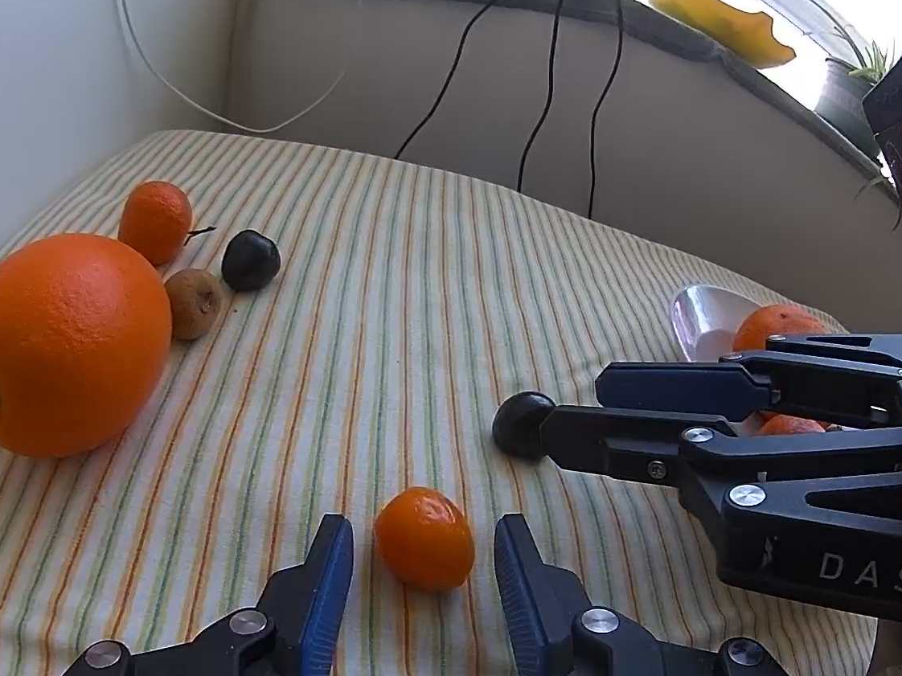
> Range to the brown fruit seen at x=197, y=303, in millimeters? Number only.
164
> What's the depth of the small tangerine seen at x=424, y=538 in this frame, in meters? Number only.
0.122
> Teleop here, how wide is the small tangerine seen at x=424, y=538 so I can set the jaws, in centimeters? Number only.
3.0
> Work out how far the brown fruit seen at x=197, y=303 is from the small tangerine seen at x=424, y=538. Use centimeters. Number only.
11.6
